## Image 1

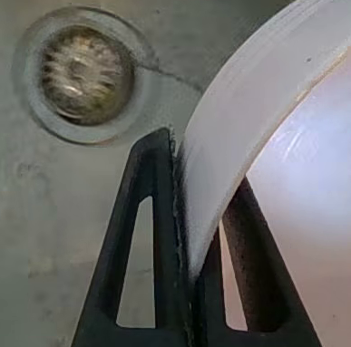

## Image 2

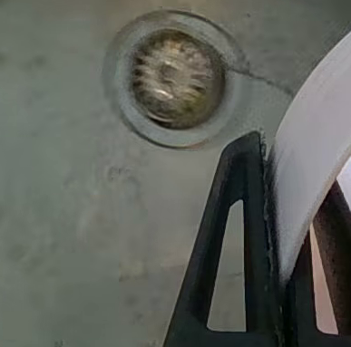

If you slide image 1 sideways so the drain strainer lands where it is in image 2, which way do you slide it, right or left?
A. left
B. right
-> B
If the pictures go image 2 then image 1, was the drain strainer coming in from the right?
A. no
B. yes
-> B
